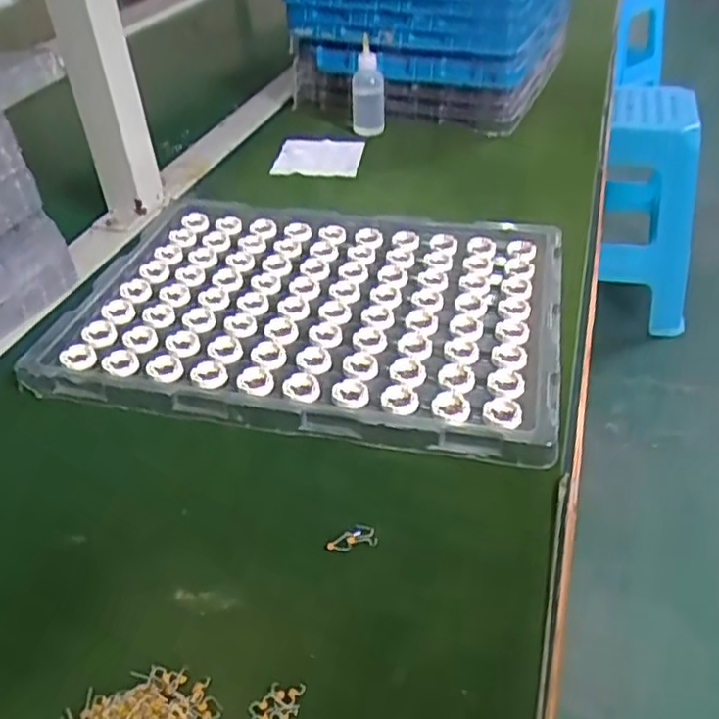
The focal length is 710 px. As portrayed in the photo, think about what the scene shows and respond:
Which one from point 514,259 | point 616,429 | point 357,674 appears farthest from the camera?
point 616,429

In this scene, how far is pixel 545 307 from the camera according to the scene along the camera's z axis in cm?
49.9

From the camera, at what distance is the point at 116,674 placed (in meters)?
0.32

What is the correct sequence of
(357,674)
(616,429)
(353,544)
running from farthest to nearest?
(616,429), (353,544), (357,674)

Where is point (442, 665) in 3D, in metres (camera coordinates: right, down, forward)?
(0.037, 0.137, 0.318)

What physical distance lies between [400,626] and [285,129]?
647mm

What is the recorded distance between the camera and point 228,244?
59.8 centimetres

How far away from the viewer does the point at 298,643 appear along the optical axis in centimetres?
32.8

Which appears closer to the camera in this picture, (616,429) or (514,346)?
(514,346)

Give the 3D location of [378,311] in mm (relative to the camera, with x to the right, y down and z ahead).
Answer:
(14, -34, 512)

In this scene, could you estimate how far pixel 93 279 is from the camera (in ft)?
1.84

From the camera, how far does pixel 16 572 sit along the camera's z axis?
1.201 feet

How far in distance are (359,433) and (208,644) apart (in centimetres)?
14.7

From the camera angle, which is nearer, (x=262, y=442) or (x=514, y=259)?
(x=262, y=442)

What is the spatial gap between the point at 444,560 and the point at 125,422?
0.714 ft

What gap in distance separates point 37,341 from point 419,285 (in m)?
0.28

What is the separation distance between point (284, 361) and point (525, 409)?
16.0 cm

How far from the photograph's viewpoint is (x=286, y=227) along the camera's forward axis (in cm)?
61.4

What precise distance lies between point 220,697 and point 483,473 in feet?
0.60

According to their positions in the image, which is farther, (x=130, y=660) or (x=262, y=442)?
(x=262, y=442)

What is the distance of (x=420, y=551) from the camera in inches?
14.29

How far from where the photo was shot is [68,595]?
35.1 centimetres

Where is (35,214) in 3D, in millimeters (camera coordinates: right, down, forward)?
(-247, -111, 543)
